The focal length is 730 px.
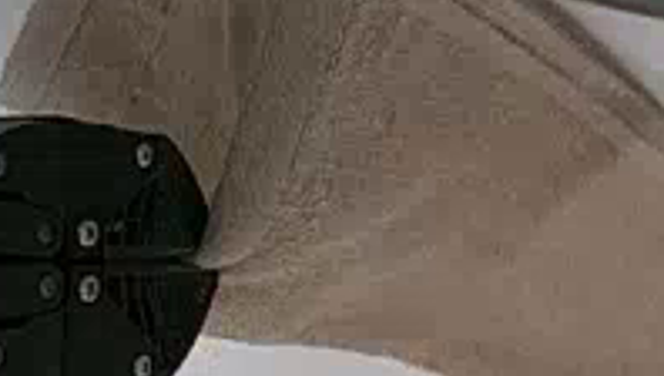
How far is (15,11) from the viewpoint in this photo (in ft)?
1.007

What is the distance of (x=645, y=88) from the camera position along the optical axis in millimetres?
315

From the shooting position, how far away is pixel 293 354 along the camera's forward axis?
406 millimetres

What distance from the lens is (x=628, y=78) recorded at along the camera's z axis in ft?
1.008

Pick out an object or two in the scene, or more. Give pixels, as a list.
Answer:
- towel (494, 193)
